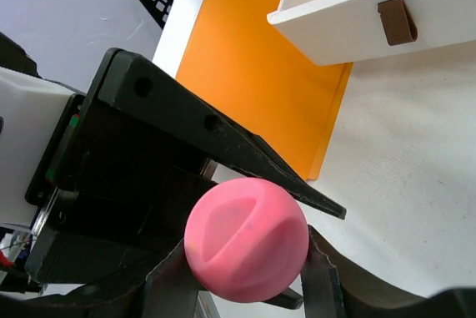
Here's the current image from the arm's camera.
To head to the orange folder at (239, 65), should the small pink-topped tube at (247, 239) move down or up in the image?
up
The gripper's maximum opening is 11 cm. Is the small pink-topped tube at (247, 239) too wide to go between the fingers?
no
